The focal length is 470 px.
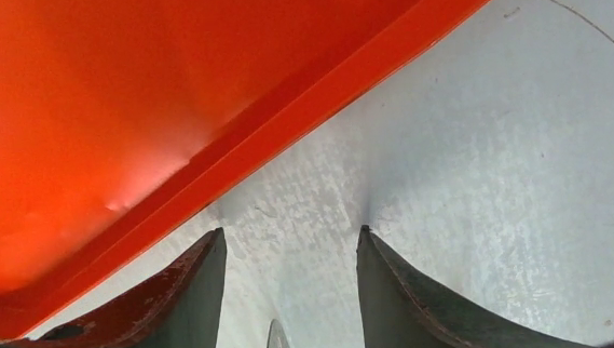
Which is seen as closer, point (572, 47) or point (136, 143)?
point (572, 47)

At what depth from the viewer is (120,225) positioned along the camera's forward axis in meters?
0.16

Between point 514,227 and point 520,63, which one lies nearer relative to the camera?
point 520,63

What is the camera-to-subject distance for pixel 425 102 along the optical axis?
4.99 inches

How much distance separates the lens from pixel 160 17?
0.385 ft

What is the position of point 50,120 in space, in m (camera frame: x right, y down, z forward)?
(-0.076, -0.016, 0.136)

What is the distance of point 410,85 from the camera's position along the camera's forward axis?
0.12 meters

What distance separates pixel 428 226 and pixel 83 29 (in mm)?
116

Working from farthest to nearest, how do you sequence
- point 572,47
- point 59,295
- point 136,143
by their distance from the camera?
point 59,295
point 136,143
point 572,47

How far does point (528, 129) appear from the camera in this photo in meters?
0.13

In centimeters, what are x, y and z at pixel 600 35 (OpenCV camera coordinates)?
(7.1, -3.4, 11.4)

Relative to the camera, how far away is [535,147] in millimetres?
133

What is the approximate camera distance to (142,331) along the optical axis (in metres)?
0.07

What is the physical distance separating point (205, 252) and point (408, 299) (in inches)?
2.10

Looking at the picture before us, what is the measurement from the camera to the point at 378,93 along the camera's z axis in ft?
0.41

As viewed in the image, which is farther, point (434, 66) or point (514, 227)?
point (514, 227)

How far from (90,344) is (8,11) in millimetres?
97

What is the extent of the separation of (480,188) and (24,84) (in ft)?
0.45

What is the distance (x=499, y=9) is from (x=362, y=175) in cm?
5.7

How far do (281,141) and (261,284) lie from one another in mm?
66

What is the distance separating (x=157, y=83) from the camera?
5.02 inches

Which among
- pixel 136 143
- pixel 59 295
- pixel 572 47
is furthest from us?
pixel 59 295

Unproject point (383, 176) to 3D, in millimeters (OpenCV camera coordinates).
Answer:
(23, 1, 141)
